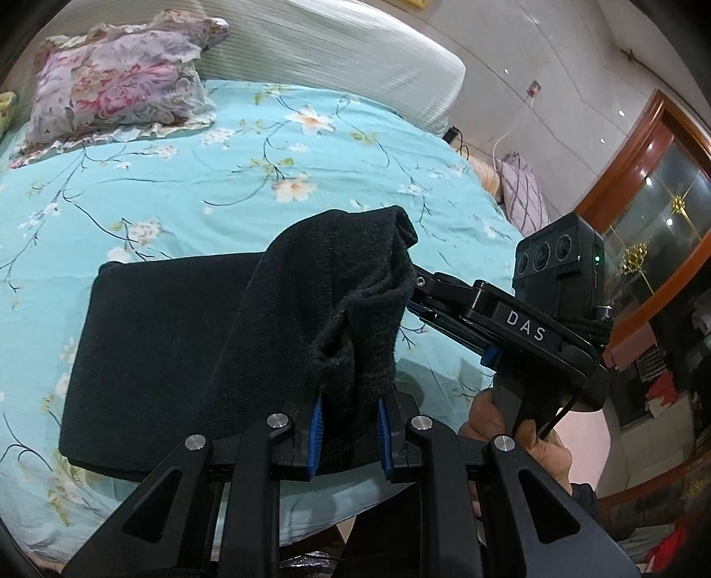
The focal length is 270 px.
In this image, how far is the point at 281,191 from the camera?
334 mm

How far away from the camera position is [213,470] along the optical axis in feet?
0.198

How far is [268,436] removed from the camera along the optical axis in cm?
7.1

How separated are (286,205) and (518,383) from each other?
309 millimetres

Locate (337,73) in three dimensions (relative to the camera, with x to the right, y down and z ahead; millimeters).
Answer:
(-31, -552, 505)

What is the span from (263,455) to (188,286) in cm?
18.4

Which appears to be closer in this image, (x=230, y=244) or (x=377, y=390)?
(x=377, y=390)

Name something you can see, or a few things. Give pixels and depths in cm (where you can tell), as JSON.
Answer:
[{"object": "floral pillow", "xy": [115, 90]}, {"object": "wooden cabinet", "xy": [644, 200]}, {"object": "black pants", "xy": [177, 346], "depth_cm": 17.6}, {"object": "striped padded headboard", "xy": [355, 57]}, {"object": "turquoise floral bed sheet", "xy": [221, 169], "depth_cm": 32.3}]

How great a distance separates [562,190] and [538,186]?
0.182 m

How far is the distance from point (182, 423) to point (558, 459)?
23.0 cm

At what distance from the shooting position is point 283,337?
0.125 metres

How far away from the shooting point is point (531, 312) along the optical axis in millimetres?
96

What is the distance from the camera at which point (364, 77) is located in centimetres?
54.0

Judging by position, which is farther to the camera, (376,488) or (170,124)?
(170,124)

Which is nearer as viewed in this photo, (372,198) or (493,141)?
(372,198)

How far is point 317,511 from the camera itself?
16.4cm

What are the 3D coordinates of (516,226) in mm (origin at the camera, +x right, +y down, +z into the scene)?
(881, -379, 1227)

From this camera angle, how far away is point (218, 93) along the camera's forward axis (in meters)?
0.389
